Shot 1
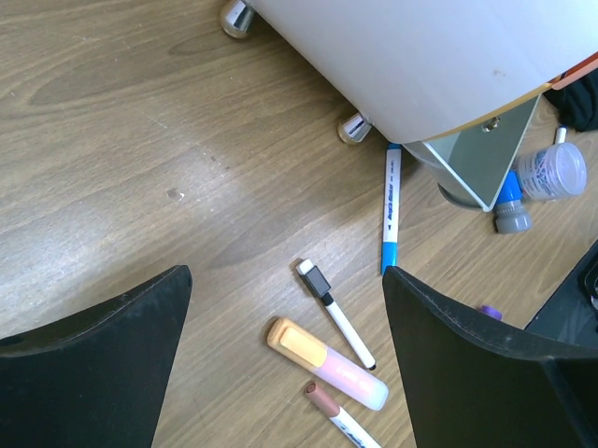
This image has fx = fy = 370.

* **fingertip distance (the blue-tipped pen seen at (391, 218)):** 20 cm
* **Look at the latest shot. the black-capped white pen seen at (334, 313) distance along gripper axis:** 5 cm
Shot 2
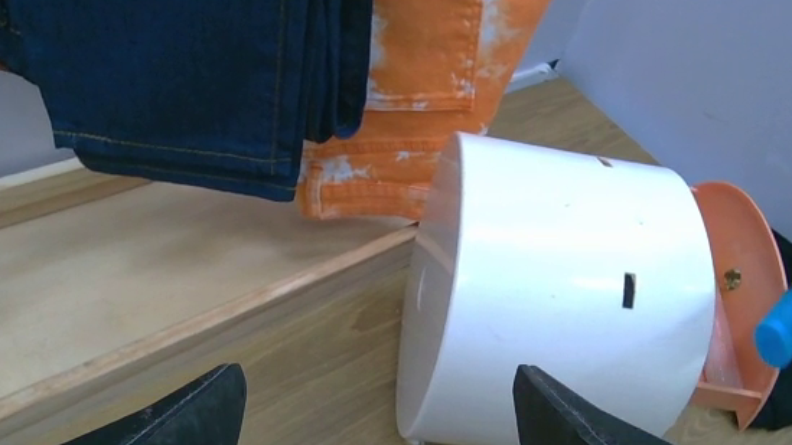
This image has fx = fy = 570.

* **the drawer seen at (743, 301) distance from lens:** 40 cm
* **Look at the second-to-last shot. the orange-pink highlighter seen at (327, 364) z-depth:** 28 cm
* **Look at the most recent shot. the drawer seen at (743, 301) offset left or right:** 25 cm to the right
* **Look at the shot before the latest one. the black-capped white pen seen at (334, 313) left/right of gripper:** right
